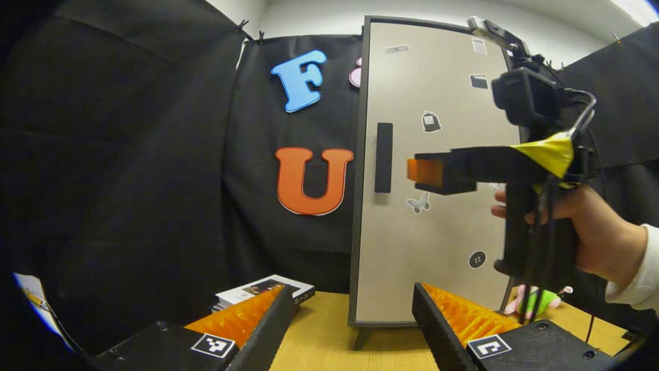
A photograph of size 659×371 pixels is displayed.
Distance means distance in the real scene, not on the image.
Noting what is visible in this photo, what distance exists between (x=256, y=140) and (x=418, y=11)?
1.33 metres

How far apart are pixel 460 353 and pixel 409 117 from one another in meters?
0.44

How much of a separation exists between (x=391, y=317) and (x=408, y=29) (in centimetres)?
73.0

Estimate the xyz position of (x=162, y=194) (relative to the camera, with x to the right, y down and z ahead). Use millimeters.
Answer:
(-590, 38, 714)

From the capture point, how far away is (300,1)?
1.27 metres

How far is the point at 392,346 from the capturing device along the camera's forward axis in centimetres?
48.2

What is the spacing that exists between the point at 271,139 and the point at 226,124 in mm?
227

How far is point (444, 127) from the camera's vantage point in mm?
420

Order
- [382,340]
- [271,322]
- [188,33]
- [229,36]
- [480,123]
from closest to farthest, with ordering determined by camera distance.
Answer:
[271,322] → [480,123] → [382,340] → [188,33] → [229,36]

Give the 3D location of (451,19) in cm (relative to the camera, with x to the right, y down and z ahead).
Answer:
(71.1, -117.1, 102.9)

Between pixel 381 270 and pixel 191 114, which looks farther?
pixel 191 114

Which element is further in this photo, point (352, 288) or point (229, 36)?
point (229, 36)

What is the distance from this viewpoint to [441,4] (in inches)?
41.11

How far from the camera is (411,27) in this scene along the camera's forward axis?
0.44 meters

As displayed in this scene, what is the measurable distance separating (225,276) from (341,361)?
67.6 centimetres

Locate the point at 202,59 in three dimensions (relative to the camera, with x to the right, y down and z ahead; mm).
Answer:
(-547, -577, 784)

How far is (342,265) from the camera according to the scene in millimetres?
853

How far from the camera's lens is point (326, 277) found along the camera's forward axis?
2.833ft

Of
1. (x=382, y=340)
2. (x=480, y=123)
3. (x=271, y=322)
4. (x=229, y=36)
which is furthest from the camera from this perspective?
(x=229, y=36)

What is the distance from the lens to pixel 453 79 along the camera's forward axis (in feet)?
1.37

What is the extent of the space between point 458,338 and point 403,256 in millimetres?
368

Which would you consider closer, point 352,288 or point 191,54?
point 352,288

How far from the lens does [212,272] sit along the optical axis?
34.17 inches
